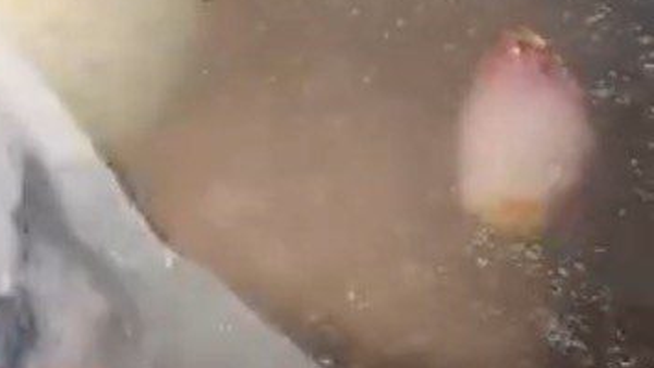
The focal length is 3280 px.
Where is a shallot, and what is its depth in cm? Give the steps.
Location: (521, 137)
Edges: (512, 233), (531, 32)
Span in pixels = sqrt((531 - 512)^2 + (233 - 32)^2) = 202 px
True span: about 3.1 cm
Depth = focal length * true span / span in pixels = 3280 * 3.1 / 202 = 50.3 cm
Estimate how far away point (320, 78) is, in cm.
51.4
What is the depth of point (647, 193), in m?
0.50
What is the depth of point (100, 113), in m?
0.51
